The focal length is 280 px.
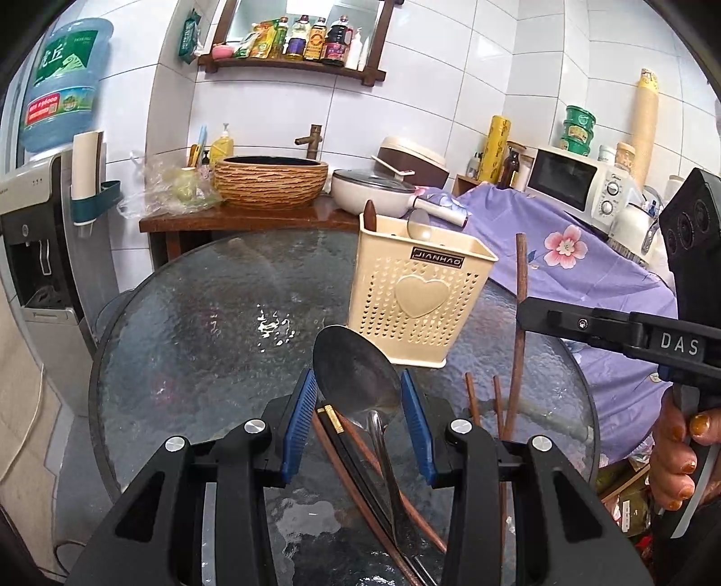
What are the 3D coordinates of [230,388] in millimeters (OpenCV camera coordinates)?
(-135, 88, 255)

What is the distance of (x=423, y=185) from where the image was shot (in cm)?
101.0

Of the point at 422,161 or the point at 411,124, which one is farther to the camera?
the point at 411,124

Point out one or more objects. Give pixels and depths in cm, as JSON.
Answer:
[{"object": "metal spoon", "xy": [355, 374], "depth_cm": 14.0}]

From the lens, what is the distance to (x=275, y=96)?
858 millimetres

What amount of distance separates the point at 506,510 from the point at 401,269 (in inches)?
9.96

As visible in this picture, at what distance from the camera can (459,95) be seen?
39.91 inches

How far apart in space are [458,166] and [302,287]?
1.209m

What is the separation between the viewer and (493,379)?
1.100 feet

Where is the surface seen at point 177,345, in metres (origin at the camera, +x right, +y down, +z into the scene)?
(-0.223, 0.051, 0.282)

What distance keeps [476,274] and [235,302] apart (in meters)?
0.323

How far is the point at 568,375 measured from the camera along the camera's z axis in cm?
36.3

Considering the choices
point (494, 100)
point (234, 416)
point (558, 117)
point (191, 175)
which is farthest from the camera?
point (494, 100)

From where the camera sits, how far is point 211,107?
79.7 centimetres

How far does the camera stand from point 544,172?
85.5 cm

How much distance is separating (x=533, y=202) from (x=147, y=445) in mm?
1220

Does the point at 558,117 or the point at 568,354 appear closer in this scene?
the point at 568,354

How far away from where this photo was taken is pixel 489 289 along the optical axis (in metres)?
0.586
